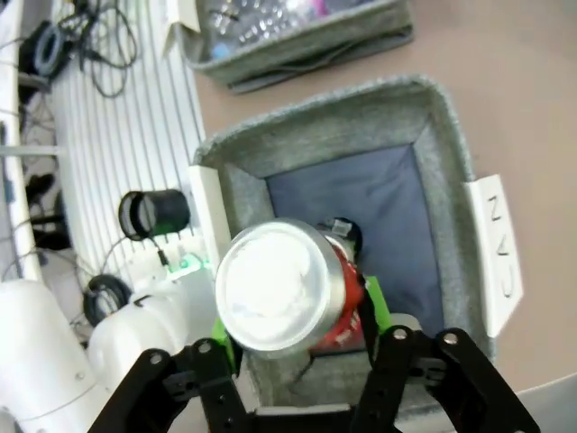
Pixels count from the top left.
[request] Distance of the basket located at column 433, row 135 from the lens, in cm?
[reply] 28.9
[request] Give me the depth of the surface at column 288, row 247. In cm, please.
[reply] 10.9
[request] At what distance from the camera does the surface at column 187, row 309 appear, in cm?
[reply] 43.3
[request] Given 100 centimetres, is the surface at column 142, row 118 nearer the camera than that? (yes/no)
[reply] yes
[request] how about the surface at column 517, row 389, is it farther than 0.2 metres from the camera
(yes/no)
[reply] yes
